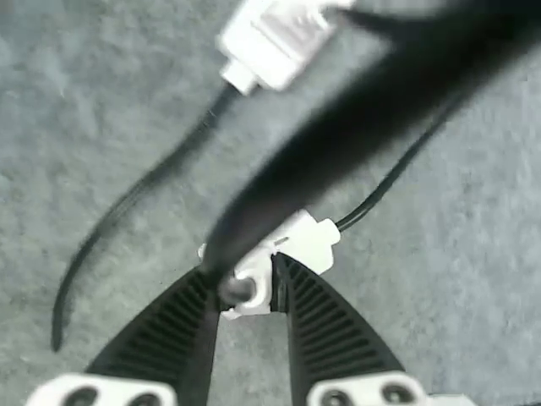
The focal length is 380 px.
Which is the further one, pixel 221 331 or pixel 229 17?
pixel 221 331

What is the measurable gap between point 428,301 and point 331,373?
0.14 m

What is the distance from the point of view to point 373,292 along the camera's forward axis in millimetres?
195

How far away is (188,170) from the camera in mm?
152

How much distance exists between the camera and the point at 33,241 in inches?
5.55

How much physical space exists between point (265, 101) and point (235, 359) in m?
0.12

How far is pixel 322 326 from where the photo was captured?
0.10m

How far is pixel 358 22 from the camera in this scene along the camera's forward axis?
0.16m

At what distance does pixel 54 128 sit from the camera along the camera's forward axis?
135 mm

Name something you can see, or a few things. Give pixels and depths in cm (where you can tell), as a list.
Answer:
- small white plastic two-prong plug [306,240]
- grey carpet [77,111]: 13.6 cm
- thick black cable [381,111]

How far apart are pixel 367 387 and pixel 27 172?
0.429 ft

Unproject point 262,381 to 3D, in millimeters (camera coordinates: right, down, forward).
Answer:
(-8, 86, 185)

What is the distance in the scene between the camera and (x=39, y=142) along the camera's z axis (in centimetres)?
13.4

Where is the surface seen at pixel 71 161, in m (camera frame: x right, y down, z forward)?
(-0.075, -0.015, 0.139)

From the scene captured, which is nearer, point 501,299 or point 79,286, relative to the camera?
point 79,286

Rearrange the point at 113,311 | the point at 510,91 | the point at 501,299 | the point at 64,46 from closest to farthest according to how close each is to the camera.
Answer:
the point at 64,46 < the point at 113,311 < the point at 510,91 < the point at 501,299

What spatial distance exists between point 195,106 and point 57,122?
49 millimetres

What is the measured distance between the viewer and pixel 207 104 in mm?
149
